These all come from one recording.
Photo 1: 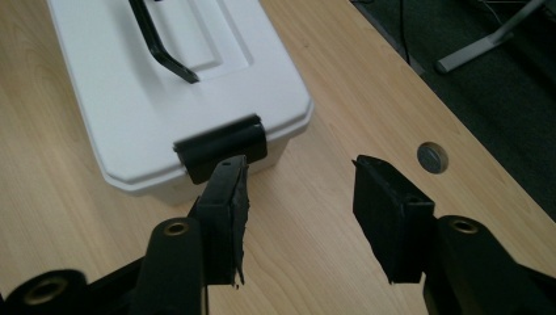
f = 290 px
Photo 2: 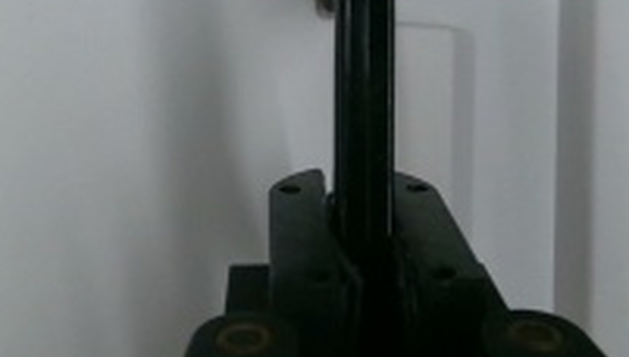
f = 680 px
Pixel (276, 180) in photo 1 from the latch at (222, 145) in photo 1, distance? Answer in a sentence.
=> Going straight from pixel (276, 180) in photo 1 to the latch at (222, 145) in photo 1 covers 16.6 centimeters.
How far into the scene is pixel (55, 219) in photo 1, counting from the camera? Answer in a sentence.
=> The distance between the lens and pixel (55, 219) in photo 1 is 31.7 centimeters.
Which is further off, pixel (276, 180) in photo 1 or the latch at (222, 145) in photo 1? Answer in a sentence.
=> Depth comparison of pixel (276, 180) in photo 1 and the latch at (222, 145) in photo 1: the farther is pixel (276, 180) in photo 1.
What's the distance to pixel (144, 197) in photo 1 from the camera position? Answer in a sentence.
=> Looking through the camera, pixel (144, 197) in photo 1 is about 33.7 centimeters away.
